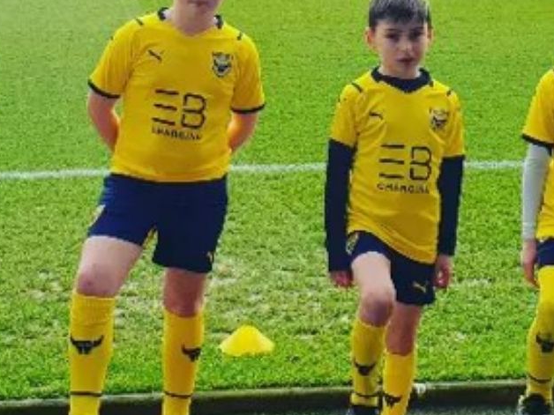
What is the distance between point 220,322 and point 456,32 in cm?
986

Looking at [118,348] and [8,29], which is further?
[8,29]

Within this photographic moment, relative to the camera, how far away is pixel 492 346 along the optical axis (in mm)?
6464

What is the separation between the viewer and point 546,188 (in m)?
5.25

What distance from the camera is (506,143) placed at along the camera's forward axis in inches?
419

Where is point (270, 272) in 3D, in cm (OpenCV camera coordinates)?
(-4, 37, 759)

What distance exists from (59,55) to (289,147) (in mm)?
4628

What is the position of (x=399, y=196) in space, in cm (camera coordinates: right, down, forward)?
(45, -4, 502)

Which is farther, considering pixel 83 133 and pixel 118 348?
pixel 83 133

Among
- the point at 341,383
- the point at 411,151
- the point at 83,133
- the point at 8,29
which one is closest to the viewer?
the point at 411,151

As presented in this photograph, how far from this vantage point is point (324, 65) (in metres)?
14.0

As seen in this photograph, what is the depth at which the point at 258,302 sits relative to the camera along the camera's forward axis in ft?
23.2

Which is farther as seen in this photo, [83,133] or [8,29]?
[8,29]

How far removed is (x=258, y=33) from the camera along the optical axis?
15810 mm

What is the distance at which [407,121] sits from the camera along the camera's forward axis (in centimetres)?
500

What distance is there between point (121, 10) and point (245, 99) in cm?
1264

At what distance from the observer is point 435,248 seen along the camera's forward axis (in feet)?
16.7

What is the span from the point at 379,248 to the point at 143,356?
5.56ft

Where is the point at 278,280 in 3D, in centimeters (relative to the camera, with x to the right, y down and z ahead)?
(0, 41, 745)

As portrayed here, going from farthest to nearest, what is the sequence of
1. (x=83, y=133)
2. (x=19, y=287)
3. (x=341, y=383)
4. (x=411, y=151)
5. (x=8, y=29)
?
(x=8, y=29), (x=83, y=133), (x=19, y=287), (x=341, y=383), (x=411, y=151)

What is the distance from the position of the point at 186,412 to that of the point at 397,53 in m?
1.66

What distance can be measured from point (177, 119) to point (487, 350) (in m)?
2.13

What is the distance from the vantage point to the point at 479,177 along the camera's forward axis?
9575 mm
